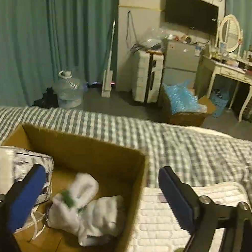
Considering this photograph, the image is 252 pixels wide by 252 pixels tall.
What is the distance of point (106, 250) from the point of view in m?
0.192

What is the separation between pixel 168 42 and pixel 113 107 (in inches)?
37.91

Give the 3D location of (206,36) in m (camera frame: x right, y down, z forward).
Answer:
(1.117, -1.141, 1.623)

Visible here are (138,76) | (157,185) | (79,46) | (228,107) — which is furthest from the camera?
(228,107)

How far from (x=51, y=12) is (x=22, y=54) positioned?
770 millimetres

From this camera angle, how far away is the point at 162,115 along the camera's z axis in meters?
1.666

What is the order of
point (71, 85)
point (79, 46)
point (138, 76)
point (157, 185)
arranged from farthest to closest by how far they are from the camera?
point (79, 46) → point (138, 76) → point (71, 85) → point (157, 185)

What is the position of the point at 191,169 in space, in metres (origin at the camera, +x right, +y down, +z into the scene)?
(0.156, 0.101, 0.335)

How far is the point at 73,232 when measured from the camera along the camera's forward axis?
18.9 centimetres

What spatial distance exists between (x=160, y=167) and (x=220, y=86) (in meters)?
2.114

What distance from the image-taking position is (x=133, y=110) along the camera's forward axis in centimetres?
179.4

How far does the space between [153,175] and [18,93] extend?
155.3 centimetres

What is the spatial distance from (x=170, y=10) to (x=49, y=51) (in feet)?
5.423

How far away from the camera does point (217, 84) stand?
186.7 centimetres

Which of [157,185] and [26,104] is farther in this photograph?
[26,104]

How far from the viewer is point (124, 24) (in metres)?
1.637

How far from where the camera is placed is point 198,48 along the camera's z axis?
1.443 m

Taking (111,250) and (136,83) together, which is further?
(136,83)

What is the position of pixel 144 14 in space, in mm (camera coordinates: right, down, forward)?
(275, -1335, 1544)

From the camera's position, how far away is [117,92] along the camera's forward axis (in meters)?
2.104

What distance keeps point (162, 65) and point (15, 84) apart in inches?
59.68

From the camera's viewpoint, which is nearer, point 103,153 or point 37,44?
point 103,153

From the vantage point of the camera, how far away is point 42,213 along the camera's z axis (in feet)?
0.708
